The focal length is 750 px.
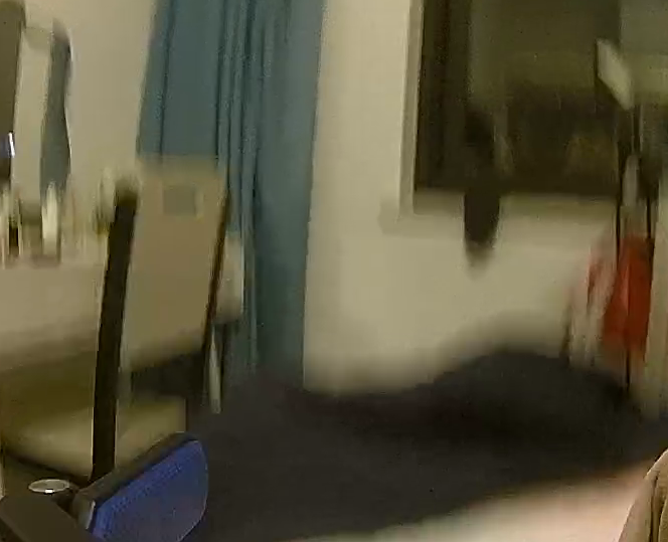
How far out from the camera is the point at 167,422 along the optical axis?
5.043 feet

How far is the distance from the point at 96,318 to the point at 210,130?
73.8cm

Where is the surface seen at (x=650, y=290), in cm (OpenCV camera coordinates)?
(51.3, 3.2, 114.5)

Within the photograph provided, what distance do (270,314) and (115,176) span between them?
541 mm

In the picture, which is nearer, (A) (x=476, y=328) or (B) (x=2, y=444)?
(B) (x=2, y=444)

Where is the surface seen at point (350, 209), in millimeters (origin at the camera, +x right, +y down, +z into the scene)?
(41, -155, 1897)

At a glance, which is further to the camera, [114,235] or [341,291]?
[341,291]

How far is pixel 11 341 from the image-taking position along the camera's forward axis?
1.15 m

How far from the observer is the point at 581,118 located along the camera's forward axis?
1.78 meters

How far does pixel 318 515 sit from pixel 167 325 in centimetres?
90.7

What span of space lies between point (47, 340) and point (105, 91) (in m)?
0.84

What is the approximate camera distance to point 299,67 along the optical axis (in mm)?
1852

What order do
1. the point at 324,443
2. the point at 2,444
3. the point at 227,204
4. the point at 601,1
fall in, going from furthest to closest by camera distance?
1. the point at 601,1
2. the point at 227,204
3. the point at 2,444
4. the point at 324,443

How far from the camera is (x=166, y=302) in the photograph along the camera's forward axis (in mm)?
1361

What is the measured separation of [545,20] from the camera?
180.0 centimetres

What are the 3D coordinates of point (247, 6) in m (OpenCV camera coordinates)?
(-0.235, -0.676, 1.843)

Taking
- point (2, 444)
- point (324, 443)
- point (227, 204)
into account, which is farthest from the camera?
point (227, 204)

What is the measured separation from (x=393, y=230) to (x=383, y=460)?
1.32 m

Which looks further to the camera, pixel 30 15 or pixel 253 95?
pixel 253 95

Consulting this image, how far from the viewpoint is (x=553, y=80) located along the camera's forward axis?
1806 millimetres

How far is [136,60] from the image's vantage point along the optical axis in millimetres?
1928

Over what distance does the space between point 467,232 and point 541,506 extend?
4.032 ft

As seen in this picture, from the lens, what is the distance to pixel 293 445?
0.55 m
